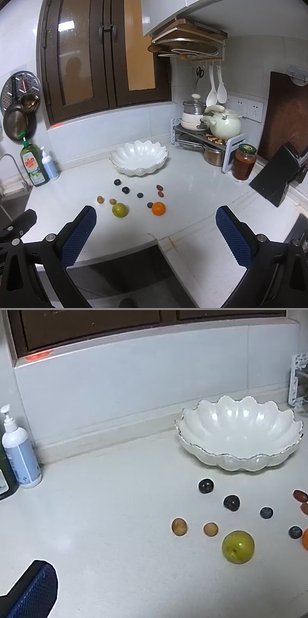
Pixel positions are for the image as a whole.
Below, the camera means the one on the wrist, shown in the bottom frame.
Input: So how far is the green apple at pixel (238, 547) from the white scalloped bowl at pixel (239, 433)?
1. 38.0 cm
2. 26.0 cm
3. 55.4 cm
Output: 1. 38.0 cm
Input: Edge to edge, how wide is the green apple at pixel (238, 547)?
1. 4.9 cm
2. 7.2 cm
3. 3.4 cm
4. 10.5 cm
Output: 1. 4.9 cm
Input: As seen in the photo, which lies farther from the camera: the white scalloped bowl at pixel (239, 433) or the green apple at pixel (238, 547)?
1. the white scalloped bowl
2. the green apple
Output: 1. the white scalloped bowl
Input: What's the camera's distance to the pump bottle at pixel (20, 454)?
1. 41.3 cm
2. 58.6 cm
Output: 2. 58.6 cm
